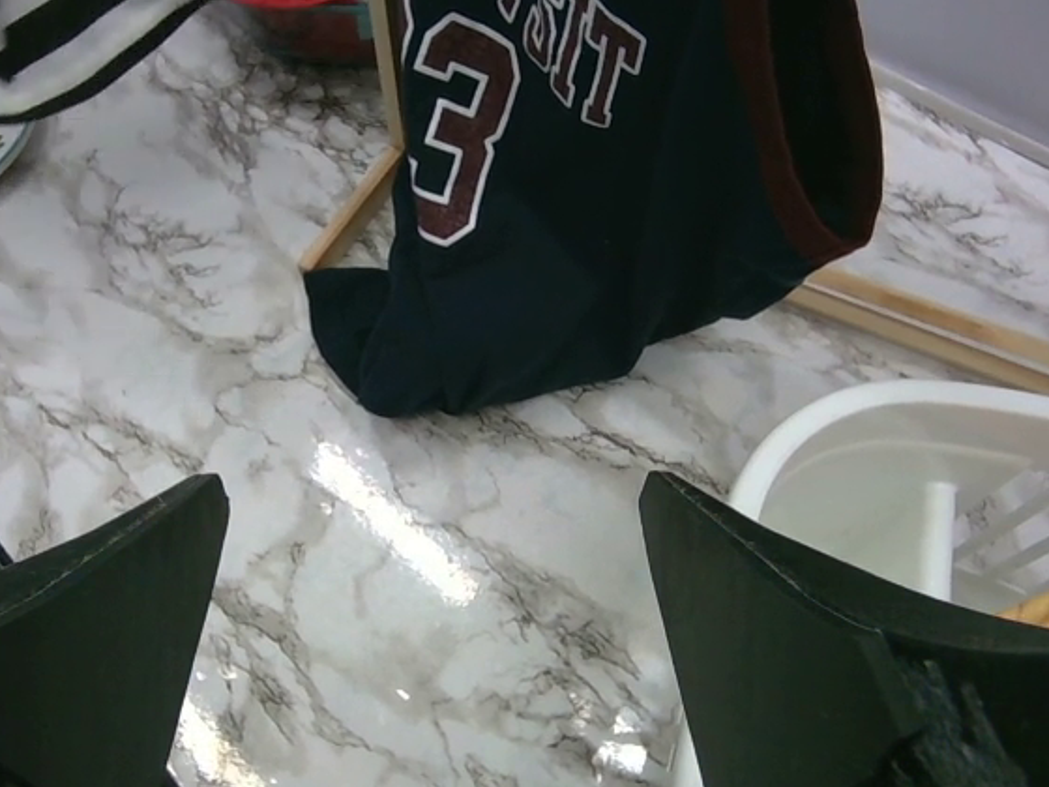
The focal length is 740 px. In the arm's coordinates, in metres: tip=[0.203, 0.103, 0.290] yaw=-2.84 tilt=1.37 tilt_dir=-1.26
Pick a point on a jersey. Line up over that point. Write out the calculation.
Jersey: pixel (587, 222)
Going straight down, the gripper lands at: (470, 681)
Offset right in the picture: about 0.069 m
Offset up in the picture: about 0.215 m
Picture right, in the arm's axes = (cos(yaw), sin(yaw)) = (cos(-2.84), sin(-2.84)) = (-0.955, -0.297)
Picture up, in the arm's axes = (-sin(yaw), cos(yaw)) = (0.297, -0.955)
Move = offset right * picture right + offset up * picture up = 0.069 * (-0.955, -0.297) + 0.215 * (0.297, -0.955) = (-0.002, -0.226) m
Goal = tip + move = (0.203, 0.103) + (-0.002, -0.226) = (0.201, -0.123) m
Distance to move = sqrt((-0.002)^2 + (-0.226)^2) = 0.226 m
Lined up before the move (within 0.02 m)? 0.226 >= 0.02, so no
